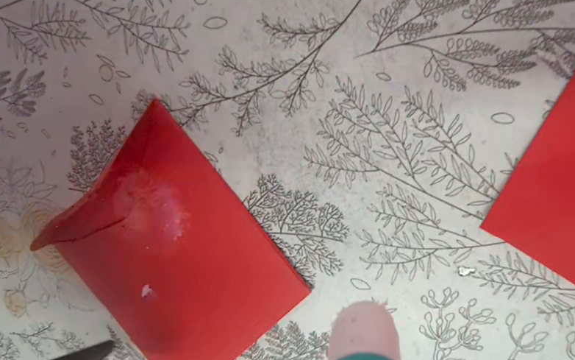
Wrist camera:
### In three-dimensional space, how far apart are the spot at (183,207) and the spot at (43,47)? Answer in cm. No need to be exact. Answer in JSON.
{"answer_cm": 10}

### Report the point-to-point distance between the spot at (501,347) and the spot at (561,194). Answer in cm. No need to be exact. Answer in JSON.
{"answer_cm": 7}

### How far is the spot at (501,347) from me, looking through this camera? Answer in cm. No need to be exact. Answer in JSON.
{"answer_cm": 19}

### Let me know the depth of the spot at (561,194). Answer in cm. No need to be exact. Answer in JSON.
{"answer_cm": 17}

